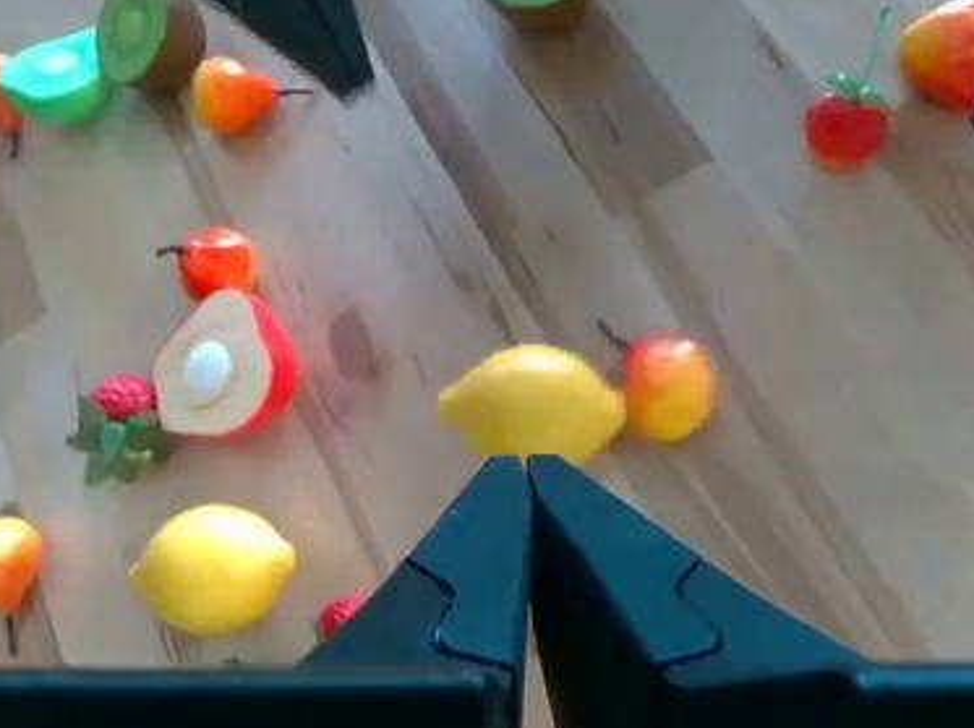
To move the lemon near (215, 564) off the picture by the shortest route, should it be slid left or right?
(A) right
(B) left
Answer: B
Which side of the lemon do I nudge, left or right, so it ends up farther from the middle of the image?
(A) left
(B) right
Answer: B
